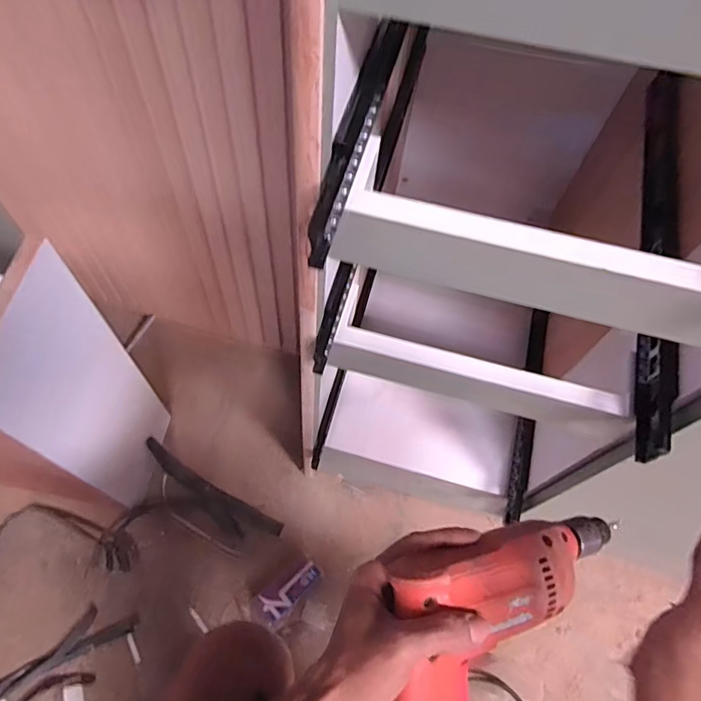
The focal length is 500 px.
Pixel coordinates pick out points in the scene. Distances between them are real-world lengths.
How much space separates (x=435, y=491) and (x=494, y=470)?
4.81 inches

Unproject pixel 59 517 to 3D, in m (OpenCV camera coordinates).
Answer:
(-0.482, 0.278, 0.769)

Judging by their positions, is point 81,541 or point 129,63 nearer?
point 129,63

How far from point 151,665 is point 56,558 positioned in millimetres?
228

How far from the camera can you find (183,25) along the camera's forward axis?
45.2cm

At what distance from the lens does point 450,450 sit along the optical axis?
0.748 m

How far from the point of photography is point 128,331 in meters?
0.949

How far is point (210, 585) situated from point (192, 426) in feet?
0.889

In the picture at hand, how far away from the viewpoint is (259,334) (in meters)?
0.856

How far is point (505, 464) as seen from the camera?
722 mm

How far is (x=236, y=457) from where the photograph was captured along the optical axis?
856 millimetres

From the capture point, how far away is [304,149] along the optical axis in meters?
0.269

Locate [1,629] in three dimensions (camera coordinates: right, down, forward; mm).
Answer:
(-534, 429, 688)

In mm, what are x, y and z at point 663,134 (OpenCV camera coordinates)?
(338, -229, 596)

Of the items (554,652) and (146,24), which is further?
(554,652)

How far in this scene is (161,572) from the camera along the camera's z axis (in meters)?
0.739

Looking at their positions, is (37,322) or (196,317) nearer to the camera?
(37,322)

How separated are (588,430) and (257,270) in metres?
0.495

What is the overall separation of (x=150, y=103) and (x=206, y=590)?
0.663 m

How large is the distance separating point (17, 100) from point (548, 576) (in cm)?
71.6

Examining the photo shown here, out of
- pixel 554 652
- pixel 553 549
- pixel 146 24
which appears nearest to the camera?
pixel 553 549

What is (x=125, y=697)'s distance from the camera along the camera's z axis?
659 mm

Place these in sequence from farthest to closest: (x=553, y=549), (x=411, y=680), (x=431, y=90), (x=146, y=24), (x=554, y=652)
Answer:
(x=431, y=90) → (x=554, y=652) → (x=146, y=24) → (x=553, y=549) → (x=411, y=680)
